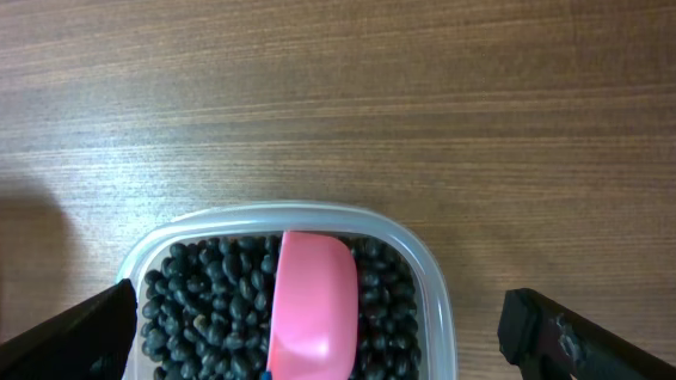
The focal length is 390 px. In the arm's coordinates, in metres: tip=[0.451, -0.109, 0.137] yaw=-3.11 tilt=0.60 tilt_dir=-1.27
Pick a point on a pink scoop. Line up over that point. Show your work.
Pink scoop: at (313, 328)
Where the gripper would land: (355, 271)
Offset right in the image ≈ -0.016 m
Offset up in the image ≈ -0.022 m
Image right, in the arm's axes = (cos(yaw), sin(yaw)) = (cos(-3.11), sin(-3.11)) = (-1.000, -0.032)
Image up, in the arm's axes = (-sin(yaw), cos(yaw)) = (0.032, -1.000)
Move = offset right · image right + offset up · image up = -0.016 · (-1.000, -0.032) + (-0.022) · (0.032, -1.000) = (0.015, 0.023) m
New position = tip + move = (0.451, -0.109) + (0.015, 0.023) = (0.466, -0.086) m
Distance to move = √(0.015² + 0.023²) = 0.027 m
Lined up before moving (within 0.02 m)? 0.027 ≥ 0.02, so no
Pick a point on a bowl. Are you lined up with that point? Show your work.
Bowl: at (263, 218)
Where the gripper would land: (355, 271)
Offset right in the image ≈ -0.043 m
Offset up in the image ≈ 0.021 m
Image right, in the arm's axes = (cos(yaw), sin(yaw)) = (cos(-3.11), sin(-3.11)) = (-1.000, -0.032)
Image up, in the arm's axes = (-sin(yaw), cos(yaw)) = (0.032, -1.000)
Move = offset right · image right + offset up · image up = -0.043 · (-1.000, -0.032) + 0.021 · (0.032, -1.000) = (0.044, -0.020) m
New position = tip + move = (0.451, -0.109) + (0.044, -0.020) = (0.495, -0.129) m
Distance to move = √(0.044² + (-0.020)²) = 0.048 m
Lined up (within 0.02 m)? 0.048 ≥ 0.02, so no
